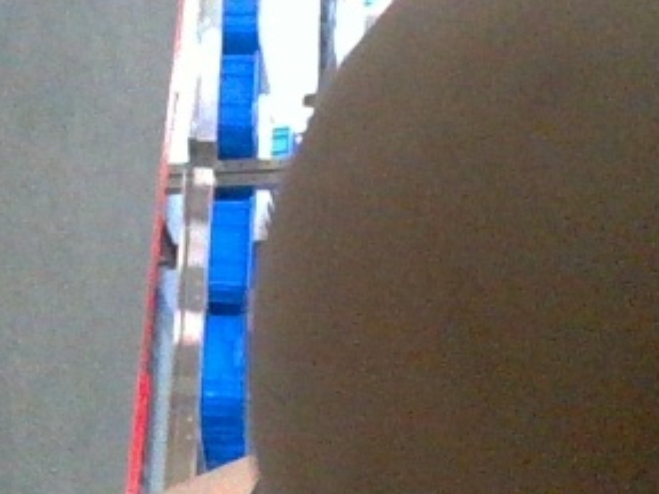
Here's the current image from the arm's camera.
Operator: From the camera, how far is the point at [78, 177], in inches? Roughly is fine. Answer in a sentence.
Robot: The point at [78, 177] sits 19 inches from the camera.
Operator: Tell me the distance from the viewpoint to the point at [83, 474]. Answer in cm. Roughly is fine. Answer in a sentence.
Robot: Along the camera's viewing axis, the point at [83, 474] is 49 centimetres out.
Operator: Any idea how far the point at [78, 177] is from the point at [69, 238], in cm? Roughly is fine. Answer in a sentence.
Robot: As the crow flies, the point at [78, 177] to the point at [69, 238] is 4 centimetres.
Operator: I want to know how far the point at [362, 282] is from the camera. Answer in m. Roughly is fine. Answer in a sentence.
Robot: The point at [362, 282] is at a depth of 0.06 metres.
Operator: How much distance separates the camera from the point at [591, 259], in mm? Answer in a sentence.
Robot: Looking through the camera, the point at [591, 259] is about 52 millimetres away.
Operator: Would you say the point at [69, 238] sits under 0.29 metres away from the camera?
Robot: no
